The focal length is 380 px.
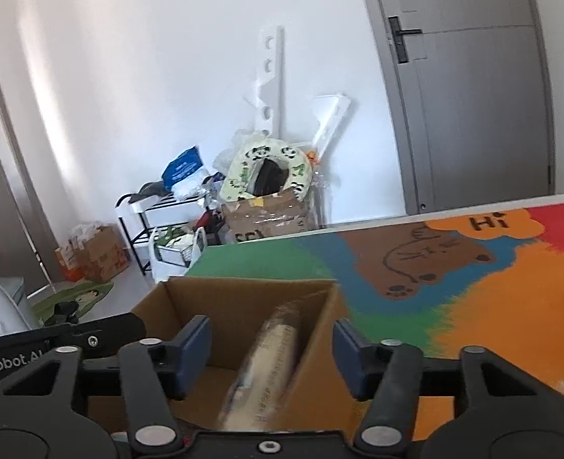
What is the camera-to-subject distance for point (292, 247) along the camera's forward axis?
1.790 ft

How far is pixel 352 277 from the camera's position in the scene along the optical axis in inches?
17.13

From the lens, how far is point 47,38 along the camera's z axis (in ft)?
6.308

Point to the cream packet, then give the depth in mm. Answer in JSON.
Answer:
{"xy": [264, 378], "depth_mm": 198}

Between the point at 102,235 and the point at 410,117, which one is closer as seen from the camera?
the point at 410,117

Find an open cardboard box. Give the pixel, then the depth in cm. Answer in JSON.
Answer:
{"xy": [238, 306], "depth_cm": 28.7}

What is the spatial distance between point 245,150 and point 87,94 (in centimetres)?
121.4

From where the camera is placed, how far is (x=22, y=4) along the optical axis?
1838 mm

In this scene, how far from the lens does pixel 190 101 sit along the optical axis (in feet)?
6.339

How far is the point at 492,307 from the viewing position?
0.319 m

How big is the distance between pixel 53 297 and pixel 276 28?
7.112ft

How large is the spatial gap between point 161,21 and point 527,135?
1972 millimetres

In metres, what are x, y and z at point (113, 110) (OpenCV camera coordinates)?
(-0.994, -0.707, 2.055)

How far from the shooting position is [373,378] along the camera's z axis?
0.294 ft

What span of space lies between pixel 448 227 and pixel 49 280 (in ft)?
9.274

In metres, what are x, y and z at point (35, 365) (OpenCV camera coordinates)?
(-0.058, 0.032, 0.074)

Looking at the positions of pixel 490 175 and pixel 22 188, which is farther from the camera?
pixel 22 188

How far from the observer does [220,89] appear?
73.66 inches

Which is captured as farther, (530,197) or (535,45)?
(530,197)

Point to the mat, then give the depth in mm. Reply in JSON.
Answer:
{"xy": [491, 306], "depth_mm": 322}
